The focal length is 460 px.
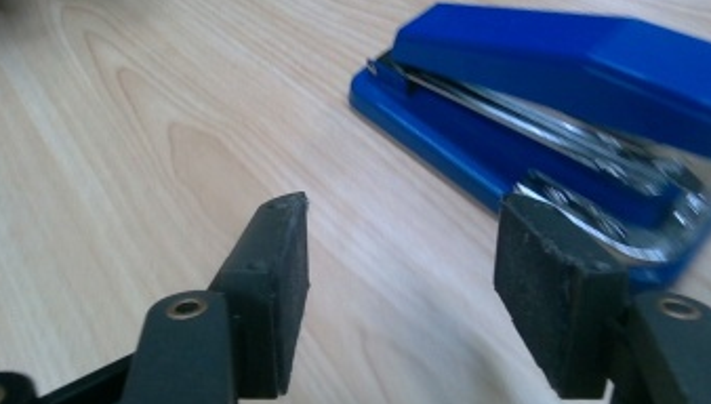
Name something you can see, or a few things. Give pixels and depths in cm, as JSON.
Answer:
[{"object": "stapler", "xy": [598, 70], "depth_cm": 11.2}]

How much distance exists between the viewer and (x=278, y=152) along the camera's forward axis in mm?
185

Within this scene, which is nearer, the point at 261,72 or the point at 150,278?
the point at 150,278

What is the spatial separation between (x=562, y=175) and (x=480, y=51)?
1.81 inches

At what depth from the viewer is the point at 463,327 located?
0.435 feet

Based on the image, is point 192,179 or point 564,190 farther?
point 192,179

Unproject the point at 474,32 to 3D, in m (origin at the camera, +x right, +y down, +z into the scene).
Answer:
(0.037, -0.053, 0.143)

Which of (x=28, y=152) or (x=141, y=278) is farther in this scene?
(x=28, y=152)

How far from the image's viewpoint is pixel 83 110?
21.7 centimetres

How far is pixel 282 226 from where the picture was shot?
0.086 metres

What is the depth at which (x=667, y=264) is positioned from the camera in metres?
0.125

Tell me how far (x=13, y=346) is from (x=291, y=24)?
182 mm

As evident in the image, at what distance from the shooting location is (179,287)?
0.501 ft

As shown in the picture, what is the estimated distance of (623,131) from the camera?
0.114 m

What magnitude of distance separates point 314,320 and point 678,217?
110mm

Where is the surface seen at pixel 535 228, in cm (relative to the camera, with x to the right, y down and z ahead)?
(3.3, 0.5, 8.3)

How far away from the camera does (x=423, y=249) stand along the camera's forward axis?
149 millimetres

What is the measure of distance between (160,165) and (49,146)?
5.9 cm
